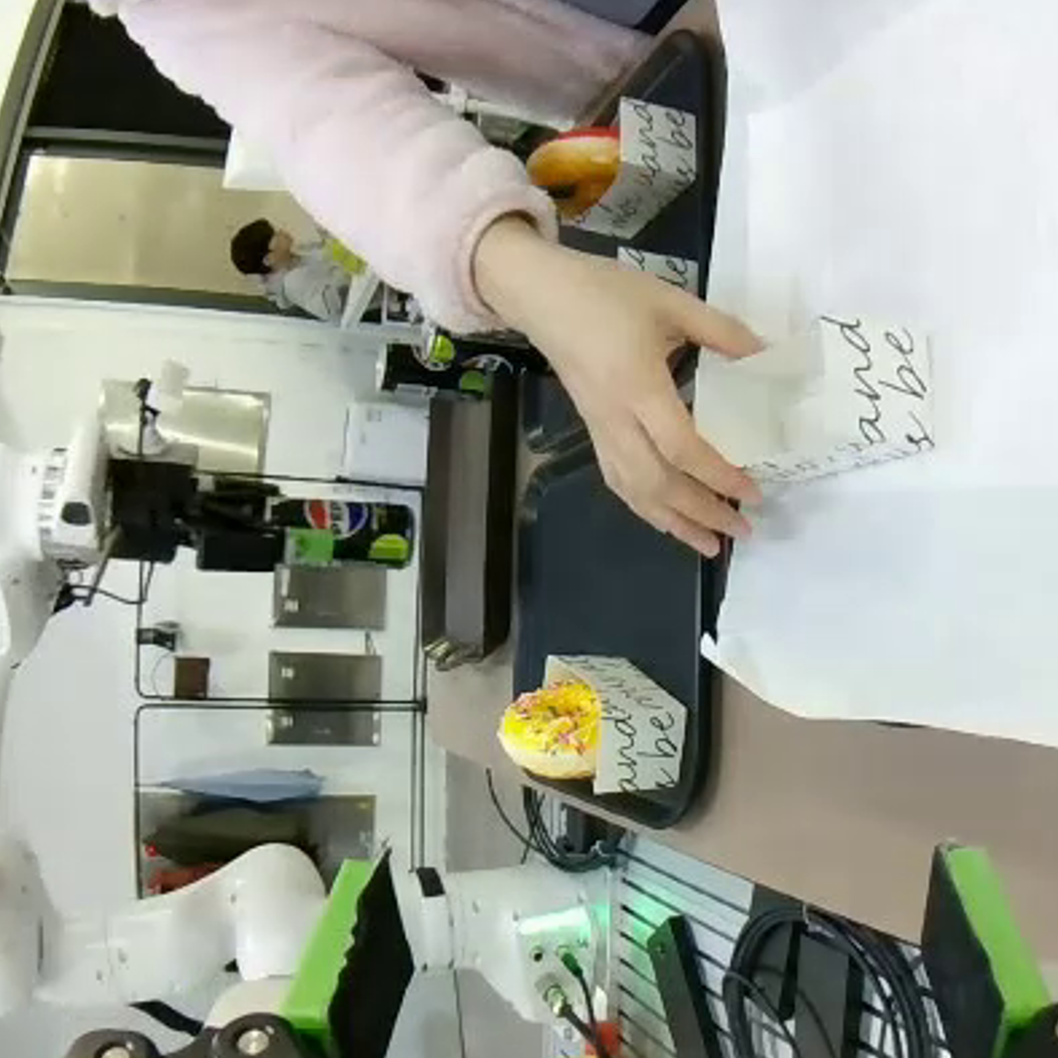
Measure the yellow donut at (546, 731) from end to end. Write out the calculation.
True size ≈ 5.7 cm
Edges: (549, 686), (549, 777)
Size in pixels = 777 − 686 = 91 px
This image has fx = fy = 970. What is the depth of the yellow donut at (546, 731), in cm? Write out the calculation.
Depth = focal length × true size ÷ size in pixels = 970 × 5.7 ÷ 91 = 60.8 cm
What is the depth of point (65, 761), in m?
3.80
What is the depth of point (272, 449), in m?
4.13
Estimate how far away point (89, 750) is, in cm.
384.0
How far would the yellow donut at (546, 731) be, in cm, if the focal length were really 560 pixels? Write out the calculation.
Depth = focal length × true size ÷ size in pixels = 560 × 5.7 ÷ 91 = 35.1 cm
